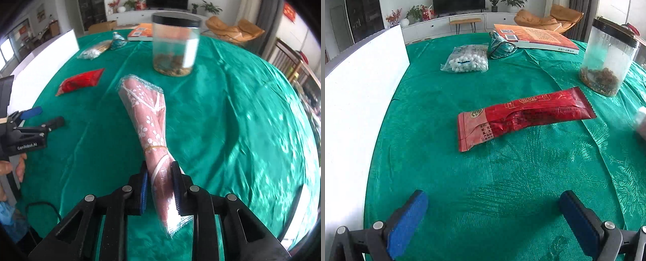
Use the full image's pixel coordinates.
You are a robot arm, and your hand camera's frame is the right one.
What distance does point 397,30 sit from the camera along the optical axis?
207 mm

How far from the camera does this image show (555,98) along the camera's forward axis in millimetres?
129

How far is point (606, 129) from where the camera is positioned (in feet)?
0.487

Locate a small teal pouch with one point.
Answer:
(500, 47)

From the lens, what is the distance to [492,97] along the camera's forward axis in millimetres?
186

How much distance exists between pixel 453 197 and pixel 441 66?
0.757 ft

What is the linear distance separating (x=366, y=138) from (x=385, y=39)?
5.89 inches

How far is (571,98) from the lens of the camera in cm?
13.0

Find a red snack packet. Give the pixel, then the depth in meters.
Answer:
(524,117), 0.127 meters

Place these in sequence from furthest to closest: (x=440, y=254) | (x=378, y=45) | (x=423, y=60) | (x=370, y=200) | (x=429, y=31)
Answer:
(x=429, y=31)
(x=423, y=60)
(x=378, y=45)
(x=370, y=200)
(x=440, y=254)

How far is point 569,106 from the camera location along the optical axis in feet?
0.408

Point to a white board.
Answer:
(339, 104)

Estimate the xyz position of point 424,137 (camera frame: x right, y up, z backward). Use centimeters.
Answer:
(-6.1, -0.6, -14.8)

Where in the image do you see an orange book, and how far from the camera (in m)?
[535, 37], 0.315 m

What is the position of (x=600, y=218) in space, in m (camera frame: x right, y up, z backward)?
(0.094, -0.069, -0.085)

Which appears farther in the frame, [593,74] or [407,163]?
[593,74]

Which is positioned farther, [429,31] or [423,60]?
[429,31]

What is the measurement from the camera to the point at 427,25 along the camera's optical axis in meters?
2.043

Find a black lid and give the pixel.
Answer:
[616,32]

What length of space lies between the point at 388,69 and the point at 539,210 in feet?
0.840

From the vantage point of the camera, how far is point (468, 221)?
0.313 ft

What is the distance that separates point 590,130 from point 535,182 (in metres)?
0.094
